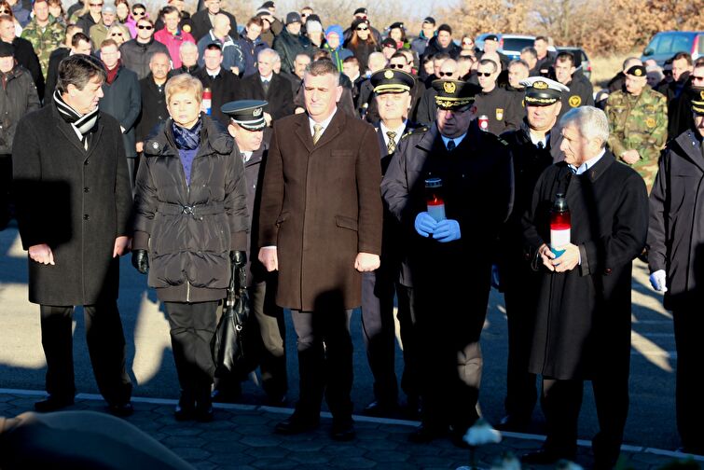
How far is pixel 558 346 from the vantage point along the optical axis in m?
5.87

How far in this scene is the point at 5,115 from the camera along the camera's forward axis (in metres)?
13.0

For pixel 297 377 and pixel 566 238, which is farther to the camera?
pixel 297 377

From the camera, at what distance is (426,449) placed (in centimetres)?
623

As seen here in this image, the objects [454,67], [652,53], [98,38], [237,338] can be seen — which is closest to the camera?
[237,338]

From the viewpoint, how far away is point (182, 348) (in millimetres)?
6723

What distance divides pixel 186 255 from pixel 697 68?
7.75m

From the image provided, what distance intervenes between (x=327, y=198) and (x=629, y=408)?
2.54m

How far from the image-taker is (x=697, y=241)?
6.39 m

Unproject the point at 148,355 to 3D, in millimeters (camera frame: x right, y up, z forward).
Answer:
(-1572, -934, 8273)

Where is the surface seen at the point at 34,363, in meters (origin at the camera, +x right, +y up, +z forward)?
(-2.36, -0.95, 7.95)

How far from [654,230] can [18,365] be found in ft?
15.2

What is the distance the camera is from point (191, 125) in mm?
6590

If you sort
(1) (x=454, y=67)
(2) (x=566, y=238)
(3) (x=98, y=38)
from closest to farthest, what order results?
(2) (x=566, y=238)
(1) (x=454, y=67)
(3) (x=98, y=38)

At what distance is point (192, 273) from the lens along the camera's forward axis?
21.4ft

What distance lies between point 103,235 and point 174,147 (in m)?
0.78

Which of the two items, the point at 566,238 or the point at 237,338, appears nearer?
the point at 566,238

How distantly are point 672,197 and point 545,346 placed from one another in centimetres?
134

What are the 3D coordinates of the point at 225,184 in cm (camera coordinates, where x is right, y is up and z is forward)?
(-79, 32, 665)

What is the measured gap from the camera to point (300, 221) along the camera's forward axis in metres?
6.57

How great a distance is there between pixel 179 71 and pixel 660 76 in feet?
25.5

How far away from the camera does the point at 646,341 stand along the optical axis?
9031mm

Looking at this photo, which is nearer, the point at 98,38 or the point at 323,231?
the point at 323,231
